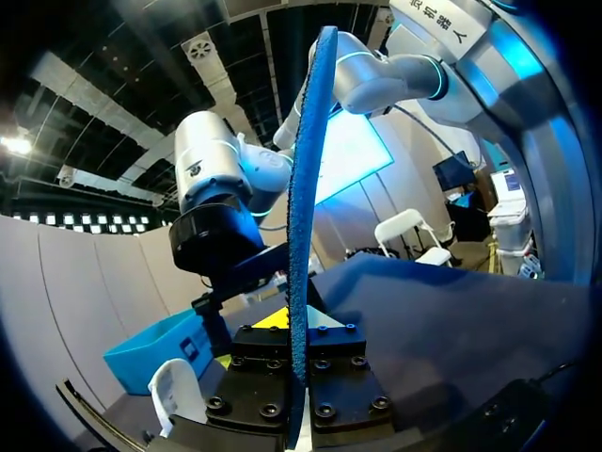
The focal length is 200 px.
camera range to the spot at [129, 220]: 4307 millimeters
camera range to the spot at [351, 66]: 258 millimeters
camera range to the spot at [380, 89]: 268 millimeters
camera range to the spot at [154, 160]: 3850 millimeters
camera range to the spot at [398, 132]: 2126 millimeters
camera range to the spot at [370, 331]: 310 millimeters
